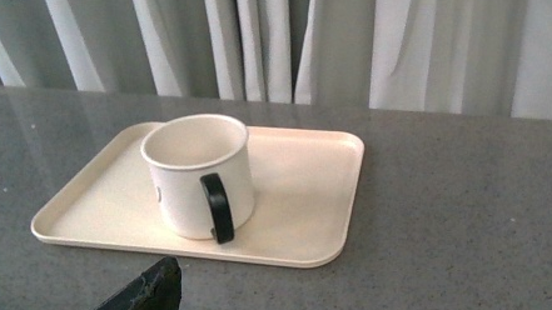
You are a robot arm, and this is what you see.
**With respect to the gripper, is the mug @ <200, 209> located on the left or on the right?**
left

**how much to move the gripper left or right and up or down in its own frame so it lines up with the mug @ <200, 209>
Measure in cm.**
13.8 centimetres to the left and 18.6 centimetres down

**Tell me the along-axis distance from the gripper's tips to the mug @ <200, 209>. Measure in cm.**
28.3 centimetres

